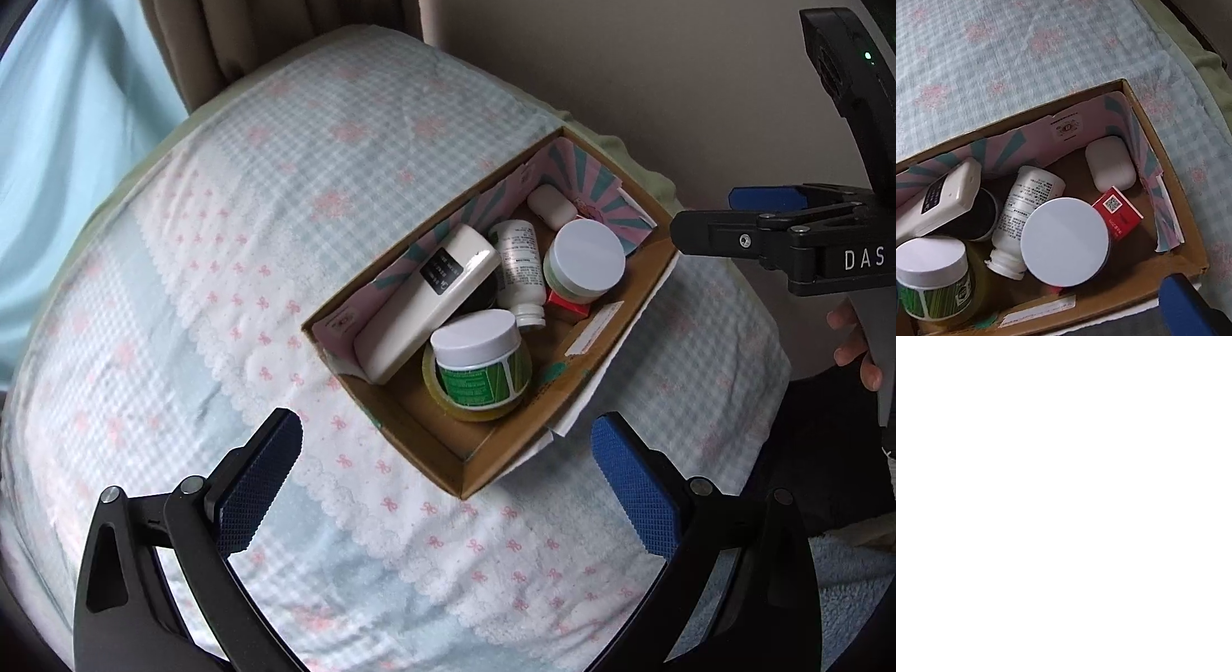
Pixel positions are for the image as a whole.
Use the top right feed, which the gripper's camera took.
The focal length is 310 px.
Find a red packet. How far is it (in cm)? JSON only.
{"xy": [1118, 218], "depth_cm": 26.4}
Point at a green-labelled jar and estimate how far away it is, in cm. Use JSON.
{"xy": [933, 280], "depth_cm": 24.1}
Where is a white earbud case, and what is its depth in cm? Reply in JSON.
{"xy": [1109, 163], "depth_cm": 30.4}
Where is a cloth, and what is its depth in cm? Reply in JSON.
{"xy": [945, 46], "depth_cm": 42.9}
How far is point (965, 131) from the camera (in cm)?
37.9
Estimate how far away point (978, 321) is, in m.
0.279
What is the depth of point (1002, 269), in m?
0.285
